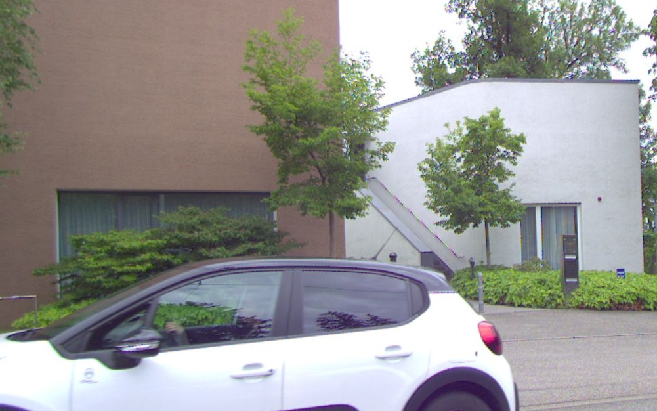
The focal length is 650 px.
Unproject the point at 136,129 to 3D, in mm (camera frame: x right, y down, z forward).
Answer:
(-4226, -1619, 15421)

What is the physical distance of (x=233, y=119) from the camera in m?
16.0

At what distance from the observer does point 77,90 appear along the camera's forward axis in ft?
49.9

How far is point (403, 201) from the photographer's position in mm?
25439

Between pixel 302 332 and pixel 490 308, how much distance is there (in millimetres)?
1226

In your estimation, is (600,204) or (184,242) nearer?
(184,242)

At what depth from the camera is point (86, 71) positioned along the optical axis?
15.3 m

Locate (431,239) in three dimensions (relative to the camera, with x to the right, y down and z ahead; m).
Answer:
(3.88, 1.23, 24.02)

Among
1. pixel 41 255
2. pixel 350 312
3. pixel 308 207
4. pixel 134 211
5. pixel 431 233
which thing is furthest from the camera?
pixel 431 233

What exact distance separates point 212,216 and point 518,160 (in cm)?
1228

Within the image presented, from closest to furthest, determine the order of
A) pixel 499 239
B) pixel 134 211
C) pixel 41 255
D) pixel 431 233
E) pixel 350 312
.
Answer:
pixel 350 312
pixel 41 255
pixel 134 211
pixel 499 239
pixel 431 233

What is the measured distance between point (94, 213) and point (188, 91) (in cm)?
342

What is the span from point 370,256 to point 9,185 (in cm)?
1262

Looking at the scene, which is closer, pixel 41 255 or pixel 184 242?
pixel 184 242

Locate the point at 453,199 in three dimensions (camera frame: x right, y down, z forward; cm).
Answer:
(357, -18, 1814)

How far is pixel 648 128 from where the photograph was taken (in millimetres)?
41889

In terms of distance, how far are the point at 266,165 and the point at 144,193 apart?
112 inches

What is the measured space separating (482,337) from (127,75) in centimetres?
1313

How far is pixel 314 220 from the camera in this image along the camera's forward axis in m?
16.3

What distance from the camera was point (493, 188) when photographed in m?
19.4

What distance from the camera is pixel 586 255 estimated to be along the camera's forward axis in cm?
2195

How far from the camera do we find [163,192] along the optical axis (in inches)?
628
